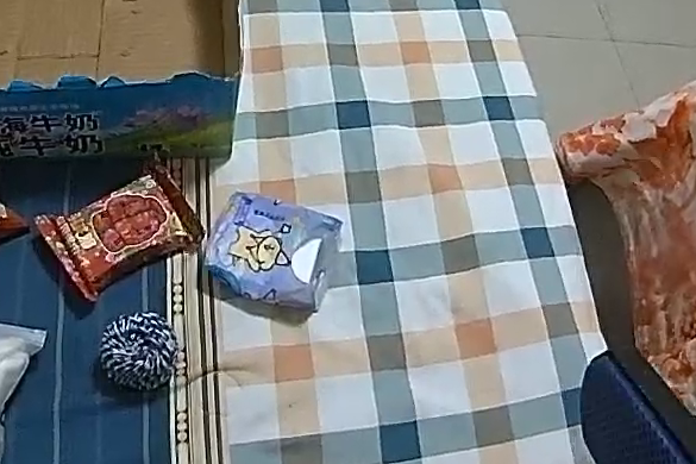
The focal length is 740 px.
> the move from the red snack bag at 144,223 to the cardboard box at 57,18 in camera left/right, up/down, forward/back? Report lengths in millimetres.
left: 113 millimeters / up: 185 millimeters / forward: 136 millimeters
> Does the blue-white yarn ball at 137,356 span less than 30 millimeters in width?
no
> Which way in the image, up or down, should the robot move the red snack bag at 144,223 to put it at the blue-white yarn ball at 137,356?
down
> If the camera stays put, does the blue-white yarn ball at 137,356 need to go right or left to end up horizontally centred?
right
